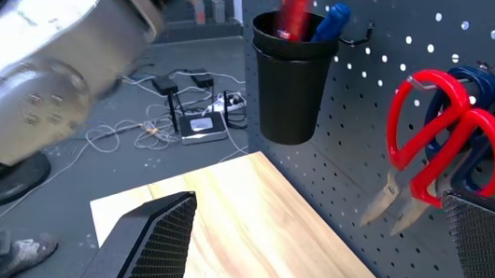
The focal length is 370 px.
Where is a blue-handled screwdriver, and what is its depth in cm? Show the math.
Pixel: (332, 20)
Endpoints: (322, 41), (344, 4)
Size in the image = √((344 - 322)² + (41 - 4)²) = 43 px
True size ≈ 3.3 cm
Distance from the camera = focal length × true size / size in the image = 370 × 3.3 / 43 = 28.4 cm
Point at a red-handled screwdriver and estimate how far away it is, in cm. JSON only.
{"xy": [292, 1], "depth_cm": 30.0}
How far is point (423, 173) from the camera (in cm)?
24.4
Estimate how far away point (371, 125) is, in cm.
36.5
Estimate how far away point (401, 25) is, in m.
0.295
